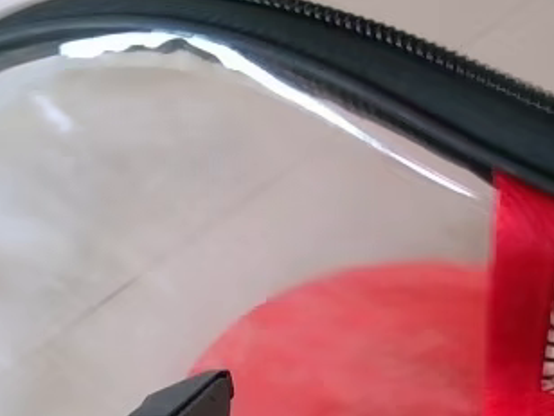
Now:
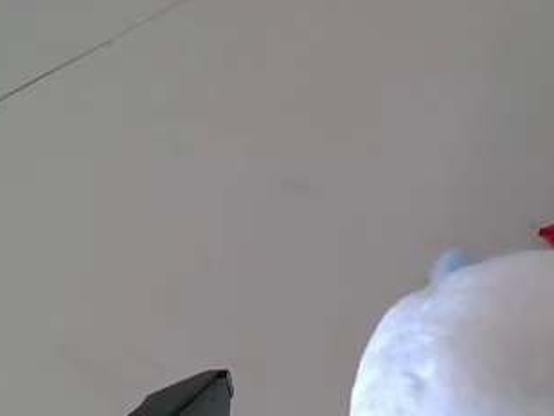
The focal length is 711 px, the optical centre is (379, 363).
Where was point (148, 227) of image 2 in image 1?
out of view
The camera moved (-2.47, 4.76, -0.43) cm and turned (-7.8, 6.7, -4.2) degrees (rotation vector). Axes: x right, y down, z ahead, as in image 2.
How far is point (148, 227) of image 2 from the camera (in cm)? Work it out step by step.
Match in image 1: out of view, so can't triangulate
Depth by eye ~ 28.8 cm
